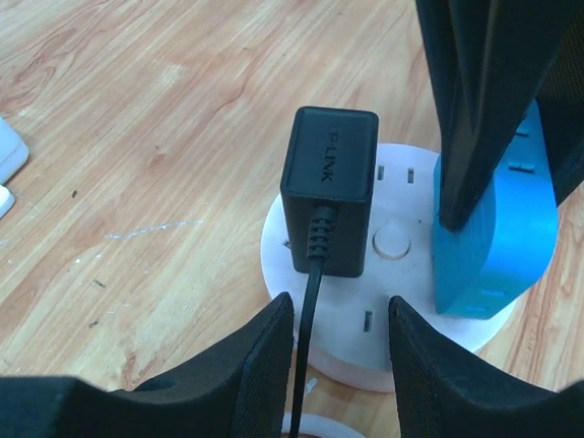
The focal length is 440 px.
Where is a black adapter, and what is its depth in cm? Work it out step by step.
Pixel: (329, 168)
Edge pixels: (280, 186), (372, 195)
Size in pixels = √((372 − 280)² + (195 − 186)²) = 92 px
True size ≈ 2.6 cm
Depth = focal length × true size / size in pixels = 440 × 2.6 / 92 = 12.4 cm
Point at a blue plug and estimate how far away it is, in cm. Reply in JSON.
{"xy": [494, 256], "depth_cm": 10.8}
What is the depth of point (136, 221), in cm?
20.7
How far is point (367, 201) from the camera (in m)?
0.120
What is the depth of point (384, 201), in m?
0.177
